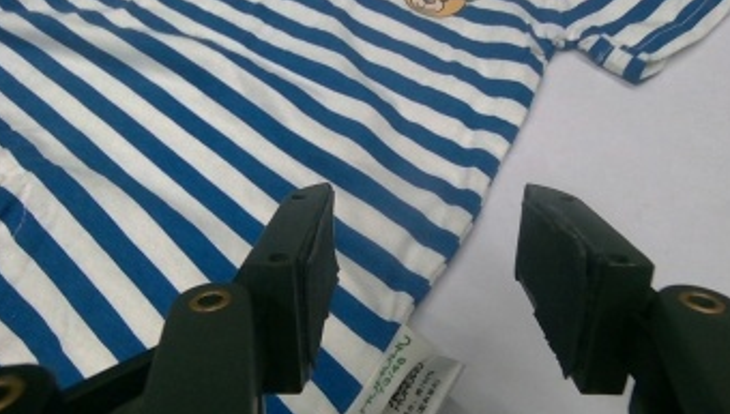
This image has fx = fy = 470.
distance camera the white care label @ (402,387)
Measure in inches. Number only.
4.9
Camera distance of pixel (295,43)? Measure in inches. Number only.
8.5
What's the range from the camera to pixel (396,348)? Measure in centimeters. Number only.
13.2
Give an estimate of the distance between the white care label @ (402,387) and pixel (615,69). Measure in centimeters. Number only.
15.7
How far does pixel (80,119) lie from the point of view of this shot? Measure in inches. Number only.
8.2
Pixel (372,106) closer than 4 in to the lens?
Nope.
